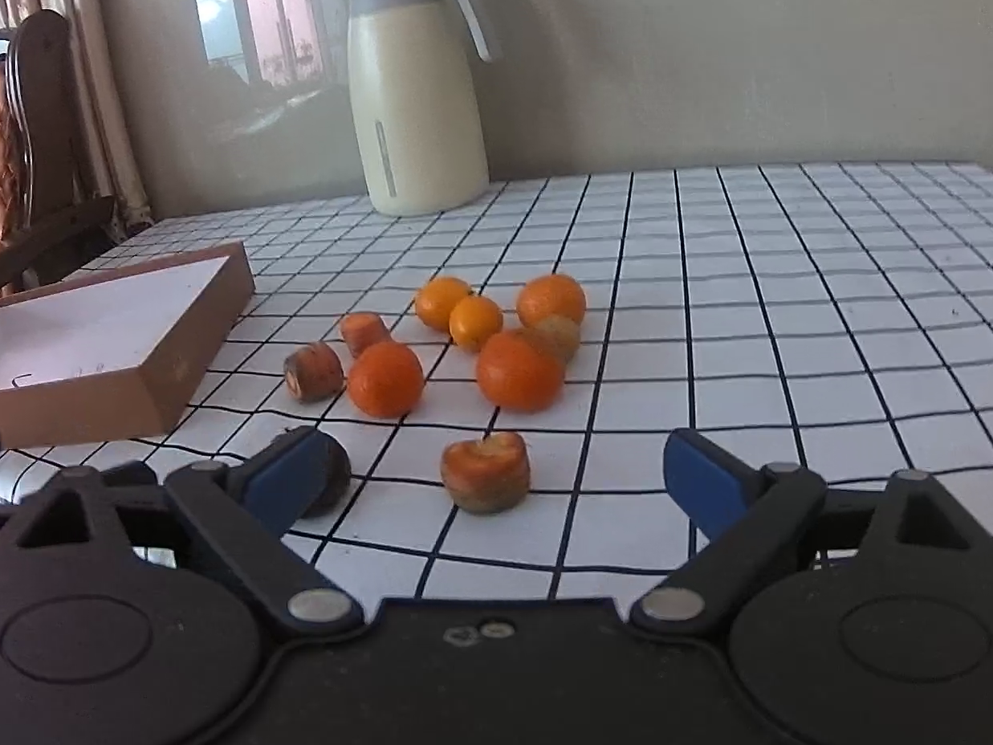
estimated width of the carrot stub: 1.3 inches
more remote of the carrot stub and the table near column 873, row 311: the table
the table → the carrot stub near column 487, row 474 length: 9.8 inches
